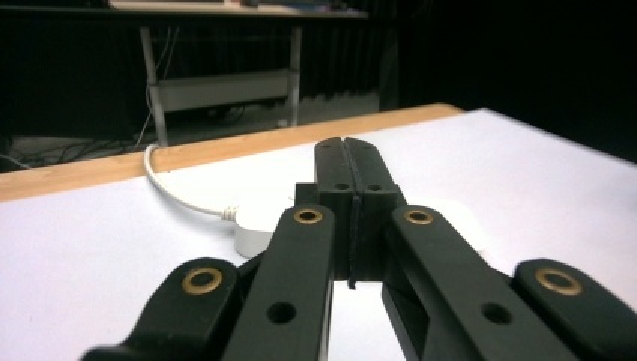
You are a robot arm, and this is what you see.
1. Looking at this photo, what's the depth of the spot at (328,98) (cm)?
261.8 centimetres or so.
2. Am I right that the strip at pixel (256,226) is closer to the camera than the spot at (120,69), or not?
Yes
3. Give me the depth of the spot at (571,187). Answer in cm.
It's 42.5 centimetres away.
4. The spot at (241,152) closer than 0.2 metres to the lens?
No
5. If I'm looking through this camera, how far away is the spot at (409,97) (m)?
The camera is 1.537 metres from the spot at (409,97).
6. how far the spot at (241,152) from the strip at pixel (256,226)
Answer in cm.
About 22.6 centimetres, straight-line.
